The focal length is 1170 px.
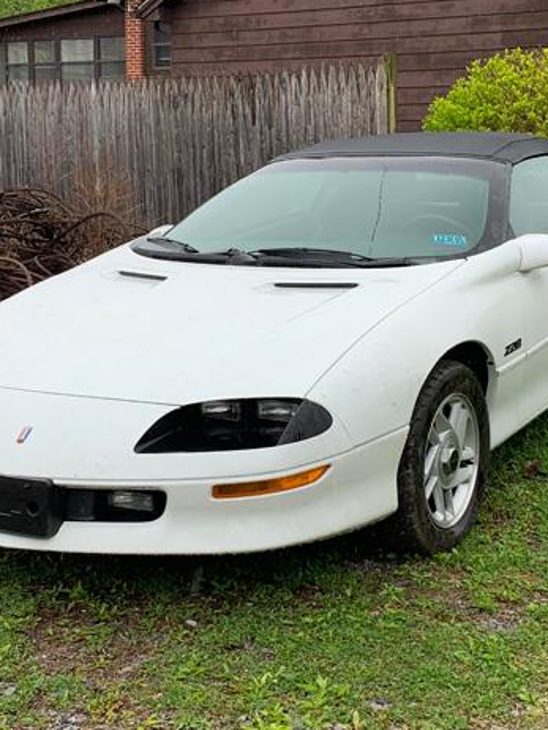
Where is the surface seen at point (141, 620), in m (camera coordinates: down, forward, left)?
(0.81, 3.74, 0.42)

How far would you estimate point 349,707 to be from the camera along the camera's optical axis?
319cm

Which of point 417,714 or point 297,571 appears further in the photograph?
point 297,571

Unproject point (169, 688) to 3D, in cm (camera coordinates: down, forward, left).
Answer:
(90, 331, 29)

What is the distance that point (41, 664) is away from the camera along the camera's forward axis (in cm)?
348

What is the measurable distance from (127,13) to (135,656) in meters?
21.9

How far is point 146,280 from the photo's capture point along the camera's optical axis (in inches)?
184

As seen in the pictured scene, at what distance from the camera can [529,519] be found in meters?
4.56

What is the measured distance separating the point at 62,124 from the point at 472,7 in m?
5.90

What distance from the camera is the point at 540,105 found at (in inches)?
354

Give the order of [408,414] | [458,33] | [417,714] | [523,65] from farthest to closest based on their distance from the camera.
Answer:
[458,33] → [523,65] → [408,414] → [417,714]

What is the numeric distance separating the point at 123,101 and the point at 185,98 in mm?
739

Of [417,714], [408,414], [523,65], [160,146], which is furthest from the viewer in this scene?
[160,146]

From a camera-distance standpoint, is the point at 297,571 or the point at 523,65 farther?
the point at 523,65

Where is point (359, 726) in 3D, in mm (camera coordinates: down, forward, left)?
(945, 3091, -224)

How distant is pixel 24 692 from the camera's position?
3.31 meters

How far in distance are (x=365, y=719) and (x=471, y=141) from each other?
125 inches

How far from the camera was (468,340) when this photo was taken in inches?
166

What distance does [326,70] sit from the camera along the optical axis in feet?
35.2

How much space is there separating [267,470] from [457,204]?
6.22 feet

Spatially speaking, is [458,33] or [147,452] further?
[458,33]

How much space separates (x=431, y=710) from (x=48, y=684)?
42.6 inches

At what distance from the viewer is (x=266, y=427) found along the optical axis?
11.8 ft
